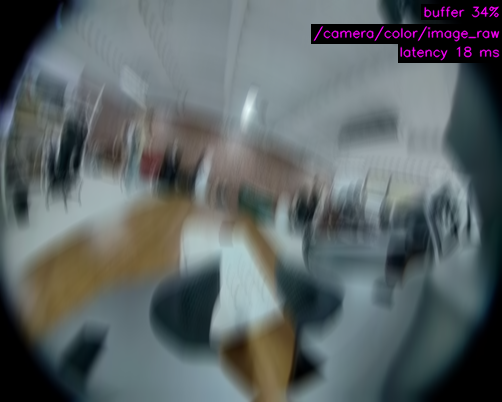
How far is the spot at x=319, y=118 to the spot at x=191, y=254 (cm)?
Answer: 308 centimetres
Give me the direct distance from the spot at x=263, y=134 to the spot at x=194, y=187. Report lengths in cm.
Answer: 257 centimetres
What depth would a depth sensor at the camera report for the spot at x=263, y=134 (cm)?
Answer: 340 centimetres
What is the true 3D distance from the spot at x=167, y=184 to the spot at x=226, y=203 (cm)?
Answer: 279 centimetres
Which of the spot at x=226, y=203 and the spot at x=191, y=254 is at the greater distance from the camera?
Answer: the spot at x=226, y=203
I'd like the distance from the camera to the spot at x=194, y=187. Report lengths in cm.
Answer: 260 centimetres
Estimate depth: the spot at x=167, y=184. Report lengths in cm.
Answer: 276 centimetres
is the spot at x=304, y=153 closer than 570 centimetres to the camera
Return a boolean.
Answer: true
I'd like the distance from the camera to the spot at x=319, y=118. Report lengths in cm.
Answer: 206 centimetres
